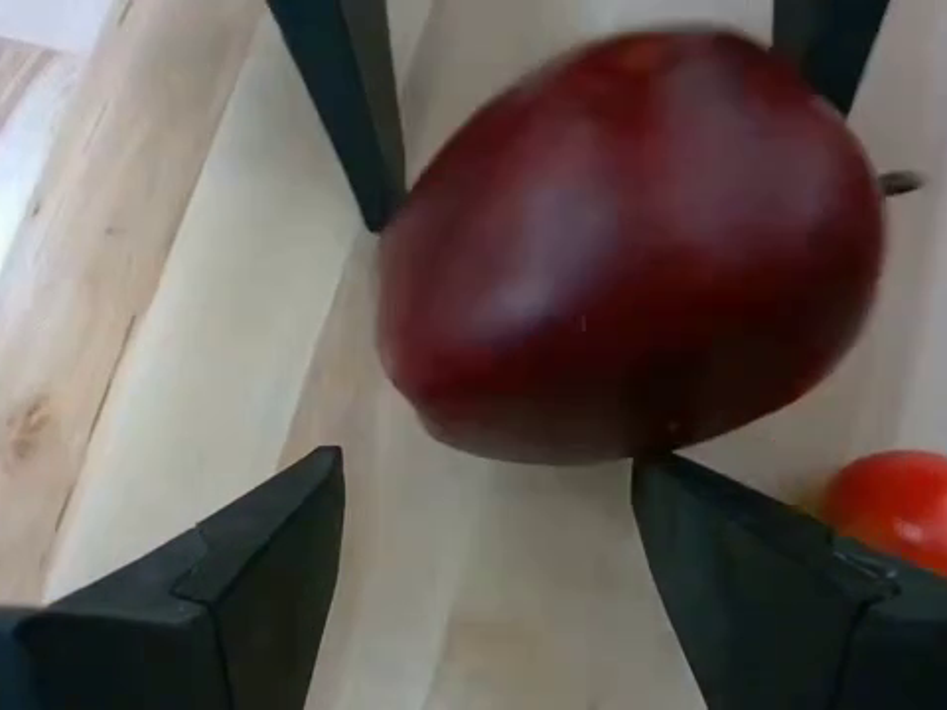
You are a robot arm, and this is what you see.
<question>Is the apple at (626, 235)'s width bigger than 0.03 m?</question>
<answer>yep</answer>
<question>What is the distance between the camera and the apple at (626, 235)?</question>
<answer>8.0 cm</answer>
